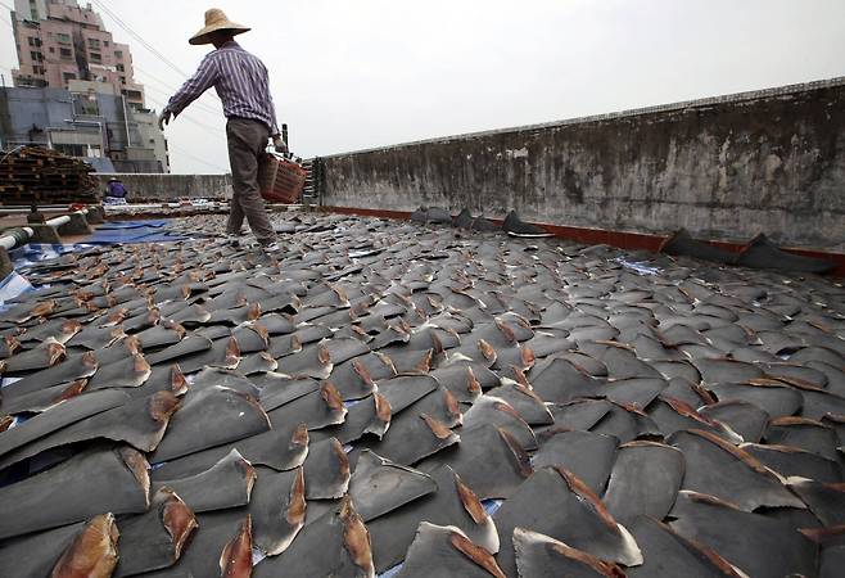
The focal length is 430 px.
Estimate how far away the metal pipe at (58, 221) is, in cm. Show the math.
Endpoints: (47, 225), (70, 216)
Real size ~ 28.9 cm
Apparent size = sqrt((70 - 47)**2 + (225 - 216)**2) = 25 px
Distance = focal length * real size / apparent size = 430 * 28.9 / 25 = 497.1 cm
